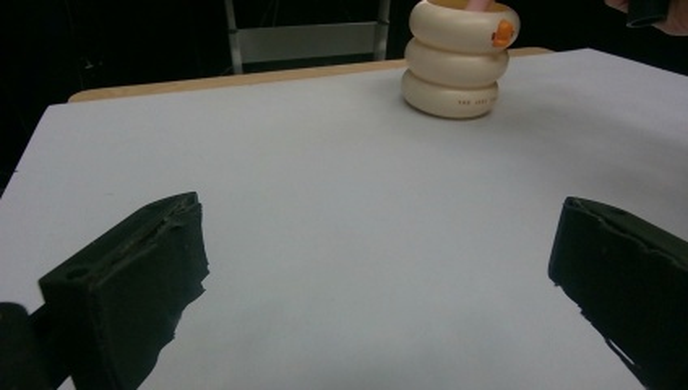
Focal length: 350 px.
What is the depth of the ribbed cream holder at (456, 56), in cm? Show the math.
Actual span ≈ 9.7 cm
Edges: (405, 53), (507, 64)
Apparent span = √((507 − 405)² + (64 − 53)²) = 103 px
Depth = focal length × actual span ÷ apparent span = 350 × 9.7 ÷ 103 = 33.0 cm
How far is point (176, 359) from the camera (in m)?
0.15
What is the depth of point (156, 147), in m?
0.29
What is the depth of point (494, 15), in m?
0.30
